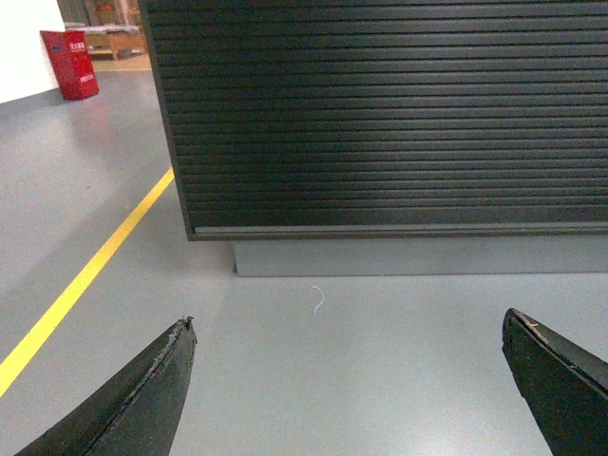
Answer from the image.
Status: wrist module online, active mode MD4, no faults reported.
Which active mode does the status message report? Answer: The status message reports the active mode as MD4.
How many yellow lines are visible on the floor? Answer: There is one yellow line on the floor.
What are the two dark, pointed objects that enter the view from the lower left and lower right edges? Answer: They appear to be the fingers of the gripper.
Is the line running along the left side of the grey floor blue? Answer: No, it is yellow.
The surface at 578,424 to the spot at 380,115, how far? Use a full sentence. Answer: The real-world distance between the surface at 578,424 and the spot at 380,115 is approximately 74.7 centimeters.
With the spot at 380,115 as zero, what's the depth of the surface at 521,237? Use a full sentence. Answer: The distance from the camera to the surface at 521,237 exceeds that to the spot at 380,115 by 19.2 centimeters.
